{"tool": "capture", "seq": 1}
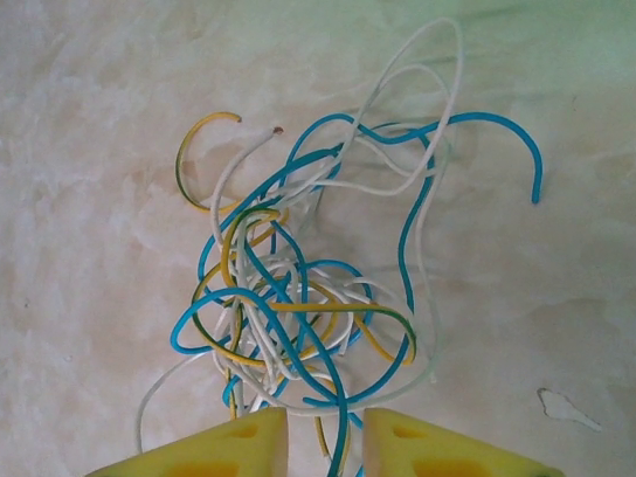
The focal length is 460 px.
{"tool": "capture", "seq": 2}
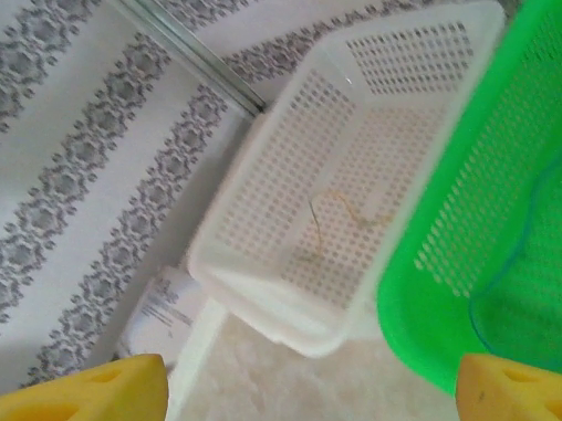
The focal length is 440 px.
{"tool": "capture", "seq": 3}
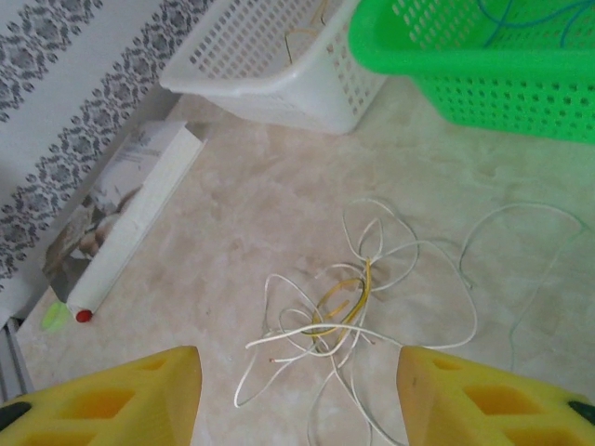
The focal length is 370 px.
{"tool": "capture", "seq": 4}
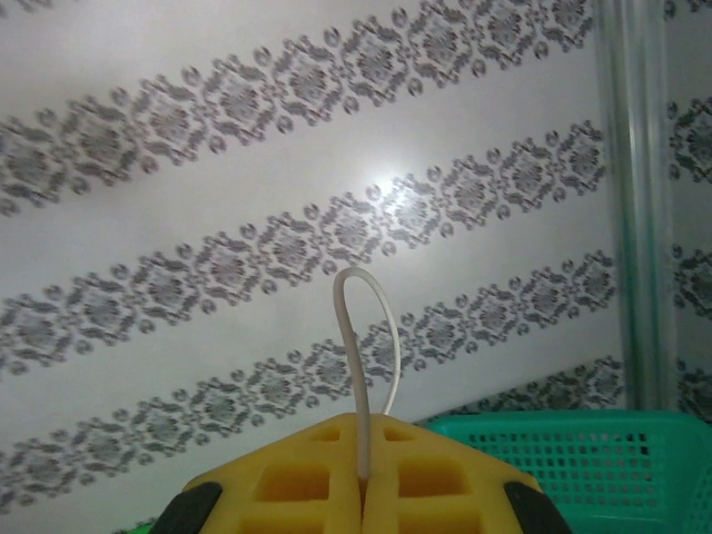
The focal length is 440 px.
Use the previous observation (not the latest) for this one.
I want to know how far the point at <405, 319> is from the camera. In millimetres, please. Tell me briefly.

227 mm from the camera.

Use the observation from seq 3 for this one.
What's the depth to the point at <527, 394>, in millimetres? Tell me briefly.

Estimated at 67 mm.

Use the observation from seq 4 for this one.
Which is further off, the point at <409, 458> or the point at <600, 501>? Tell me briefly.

The point at <600, 501> sits farther back.

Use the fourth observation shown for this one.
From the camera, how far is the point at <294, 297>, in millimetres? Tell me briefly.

Maybe 419 mm.

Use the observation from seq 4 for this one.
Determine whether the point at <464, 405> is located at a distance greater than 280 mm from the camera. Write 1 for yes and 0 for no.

1

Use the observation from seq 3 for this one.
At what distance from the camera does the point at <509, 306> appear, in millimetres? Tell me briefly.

198 mm.

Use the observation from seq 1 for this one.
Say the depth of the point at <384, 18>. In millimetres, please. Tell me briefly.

Roughly 174 mm from the viewpoint.

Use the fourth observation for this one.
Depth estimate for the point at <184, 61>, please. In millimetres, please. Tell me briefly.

Estimated at 347 mm.

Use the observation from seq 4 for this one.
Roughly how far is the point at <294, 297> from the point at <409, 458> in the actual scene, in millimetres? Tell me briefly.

Just about 354 mm.

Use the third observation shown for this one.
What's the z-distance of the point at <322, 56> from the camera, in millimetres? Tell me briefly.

246 mm, roughly.

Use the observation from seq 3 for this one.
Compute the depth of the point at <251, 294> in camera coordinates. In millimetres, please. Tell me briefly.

I'd estimate 314 mm.

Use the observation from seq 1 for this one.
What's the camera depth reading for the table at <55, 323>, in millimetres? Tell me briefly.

250 mm or so.

